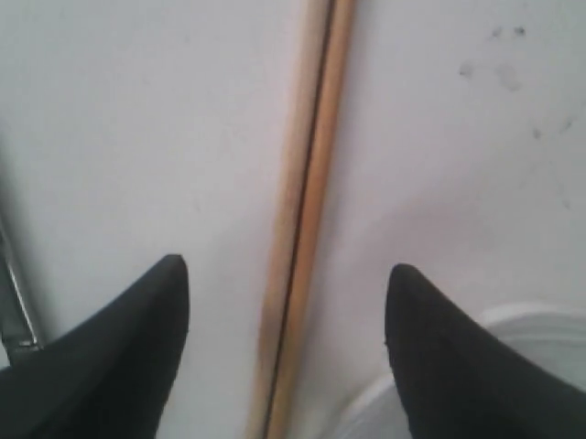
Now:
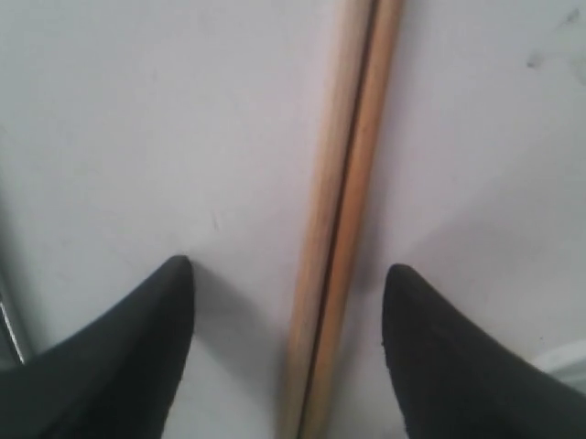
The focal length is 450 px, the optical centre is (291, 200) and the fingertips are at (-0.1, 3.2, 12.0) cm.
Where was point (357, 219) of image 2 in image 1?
[319, 203]
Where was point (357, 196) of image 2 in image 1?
[319, 183]
